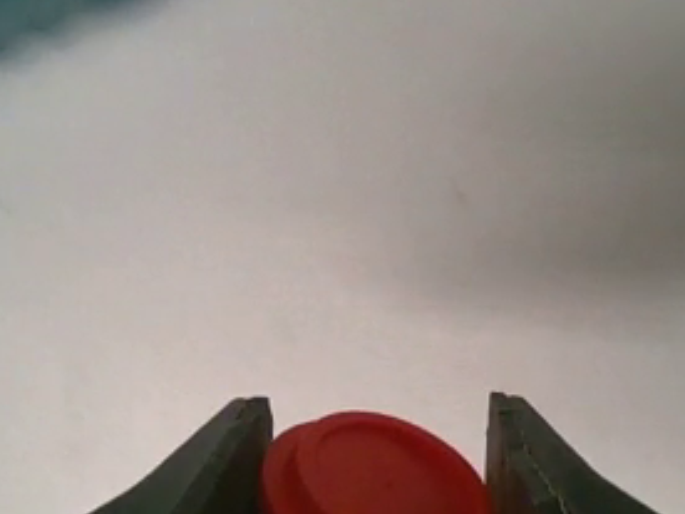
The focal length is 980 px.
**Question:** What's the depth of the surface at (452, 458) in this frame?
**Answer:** Depth: 13.5cm.

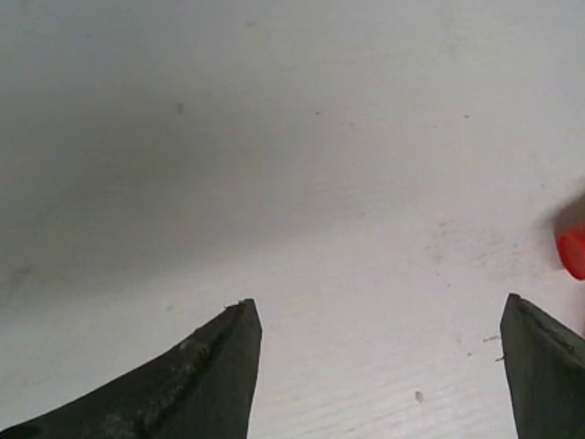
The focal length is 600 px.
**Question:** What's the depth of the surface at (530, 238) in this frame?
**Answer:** Depth: 27.8cm.

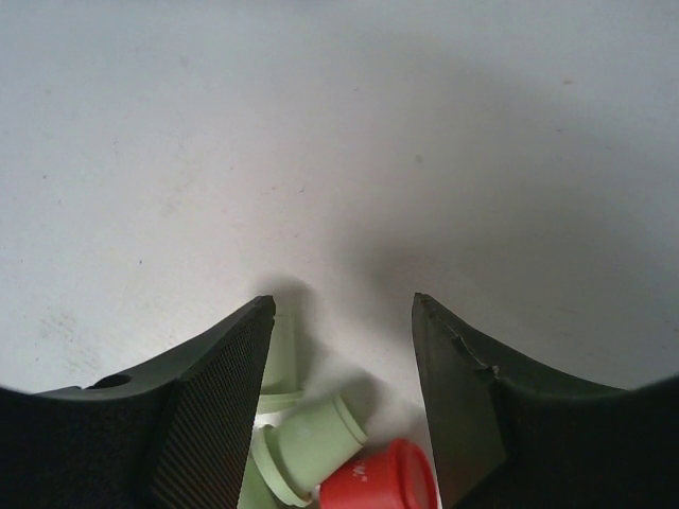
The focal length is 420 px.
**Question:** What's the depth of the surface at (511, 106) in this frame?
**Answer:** Depth: 18.6cm.

